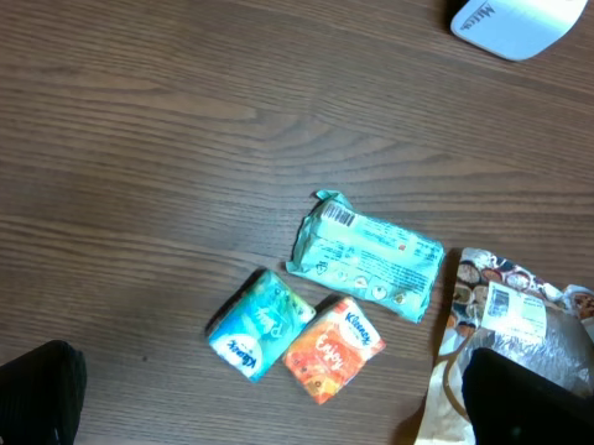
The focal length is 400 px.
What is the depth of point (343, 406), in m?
0.348
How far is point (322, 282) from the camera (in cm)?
32.6
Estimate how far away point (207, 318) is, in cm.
33.0
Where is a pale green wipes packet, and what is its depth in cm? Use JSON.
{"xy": [360, 255], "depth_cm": 32.9}
